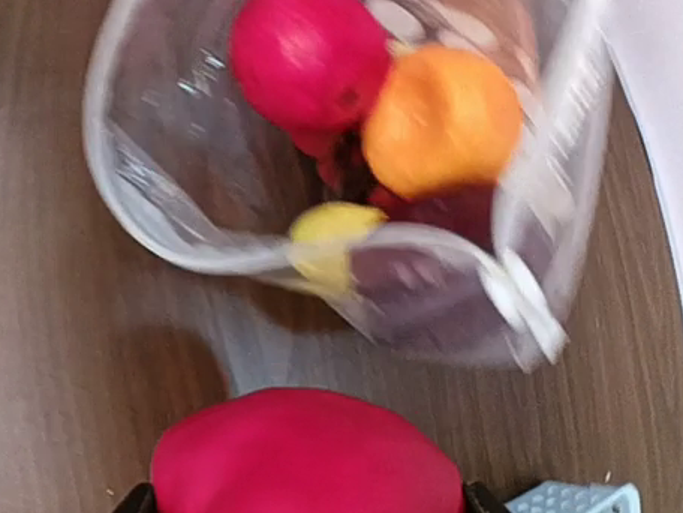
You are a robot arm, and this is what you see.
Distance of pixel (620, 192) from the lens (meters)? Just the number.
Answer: 0.45
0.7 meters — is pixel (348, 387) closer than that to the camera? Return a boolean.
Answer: True
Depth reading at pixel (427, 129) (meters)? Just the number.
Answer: 0.22
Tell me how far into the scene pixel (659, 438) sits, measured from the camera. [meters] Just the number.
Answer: 0.42
